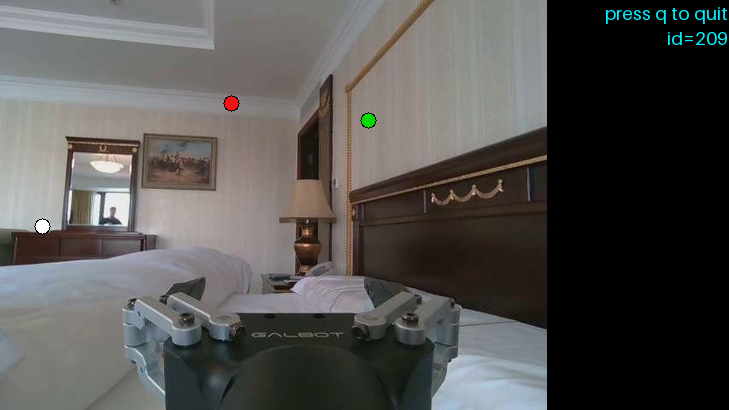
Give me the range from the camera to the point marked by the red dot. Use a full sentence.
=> The depth of the point marked by the red dot is 12.5 ft.
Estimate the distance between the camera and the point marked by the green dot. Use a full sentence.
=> The camera is separated from the point marked by the green dot by 6.8 ft.
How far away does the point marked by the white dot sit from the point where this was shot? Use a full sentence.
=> From the viewpoint of this photo, the point marked by the white dot is 11.2 ft away.
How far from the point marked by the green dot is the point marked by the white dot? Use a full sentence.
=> Measured point to point, the point marked by the white dot and the point marked by the green dot are 10.9 ft apart.
